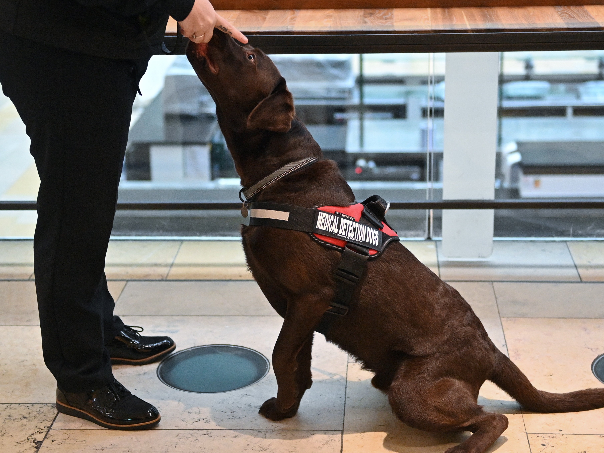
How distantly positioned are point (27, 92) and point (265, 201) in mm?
698

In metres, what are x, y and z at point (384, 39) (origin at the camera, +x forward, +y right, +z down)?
(2.76, 0.28, -0.65)

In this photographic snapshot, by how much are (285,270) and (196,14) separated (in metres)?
0.72

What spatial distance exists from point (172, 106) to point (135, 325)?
4200 millimetres

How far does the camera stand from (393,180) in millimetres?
6388

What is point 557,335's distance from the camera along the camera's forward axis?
2.94 m

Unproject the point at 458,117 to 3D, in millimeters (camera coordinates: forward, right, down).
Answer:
(3631, 714, -499)

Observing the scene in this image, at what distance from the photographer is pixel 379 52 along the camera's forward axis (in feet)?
9.38

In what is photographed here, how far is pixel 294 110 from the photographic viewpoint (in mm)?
2241

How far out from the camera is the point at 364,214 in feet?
7.66

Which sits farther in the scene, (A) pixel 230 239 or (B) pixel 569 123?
(B) pixel 569 123

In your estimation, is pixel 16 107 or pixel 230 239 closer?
pixel 16 107

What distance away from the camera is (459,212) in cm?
371

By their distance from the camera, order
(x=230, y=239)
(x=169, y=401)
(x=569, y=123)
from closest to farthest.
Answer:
1. (x=169, y=401)
2. (x=230, y=239)
3. (x=569, y=123)

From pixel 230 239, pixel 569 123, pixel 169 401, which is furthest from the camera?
pixel 569 123

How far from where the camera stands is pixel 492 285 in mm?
3375

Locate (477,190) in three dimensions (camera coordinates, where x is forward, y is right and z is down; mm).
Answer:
(3762, 828, -168)

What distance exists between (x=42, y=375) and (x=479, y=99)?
216cm

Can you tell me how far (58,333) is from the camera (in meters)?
2.37

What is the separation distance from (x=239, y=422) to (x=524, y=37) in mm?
1606

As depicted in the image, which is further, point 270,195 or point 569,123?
point 569,123

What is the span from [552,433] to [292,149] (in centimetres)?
114

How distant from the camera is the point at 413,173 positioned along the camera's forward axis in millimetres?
6321
